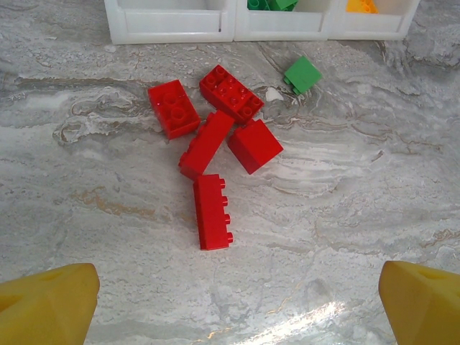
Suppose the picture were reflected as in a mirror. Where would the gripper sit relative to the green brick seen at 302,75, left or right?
right
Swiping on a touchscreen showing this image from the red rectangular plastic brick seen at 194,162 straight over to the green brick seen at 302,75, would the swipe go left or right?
right
